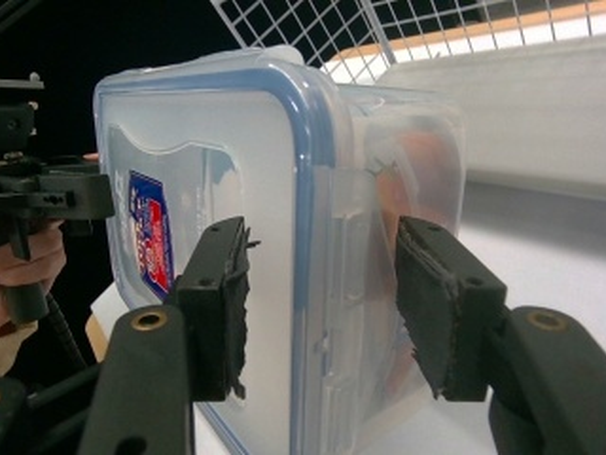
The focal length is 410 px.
Seen from the camera, of the surface at 542,93 and the surface at 216,167 the further one is the surface at 542,93.
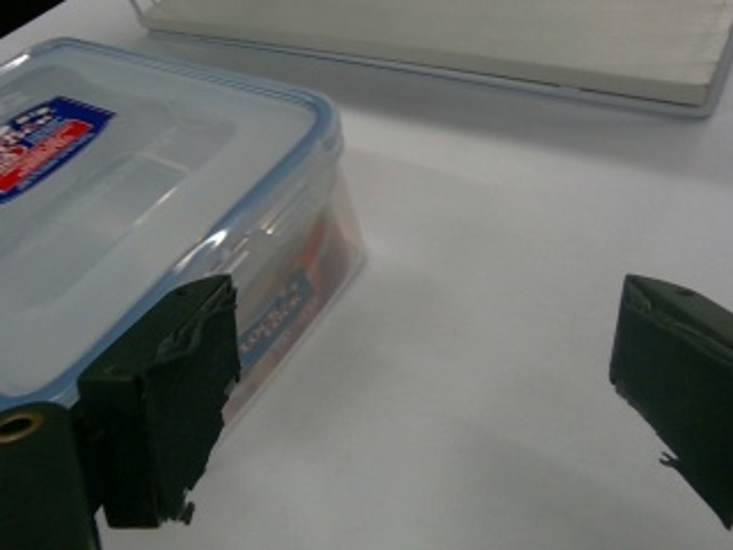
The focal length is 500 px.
Seen from the camera, of the surface at 90,228 and the surface at 463,340 the further one is the surface at 463,340.
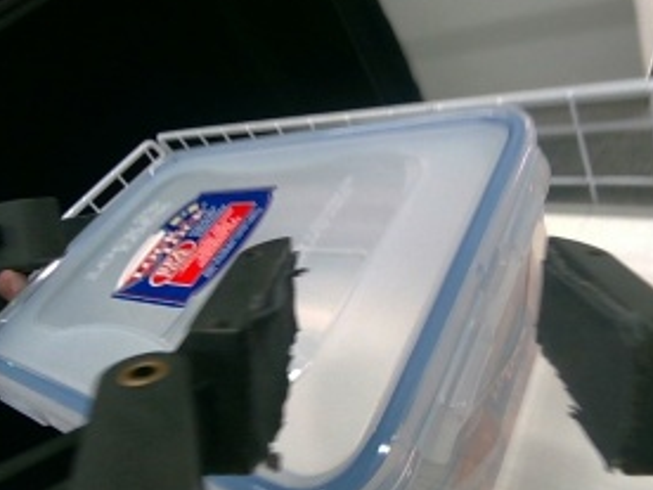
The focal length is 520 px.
Seen from the camera, of the surface at 185,413 and the surface at 578,46 the further one is the surface at 578,46.
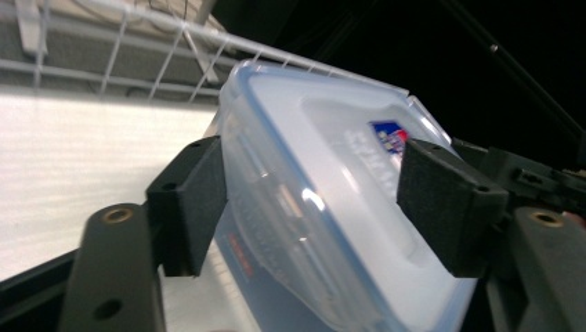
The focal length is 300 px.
Seen from the camera, of the surface at 25,210 and the surface at 72,145 the further one is the surface at 72,145.
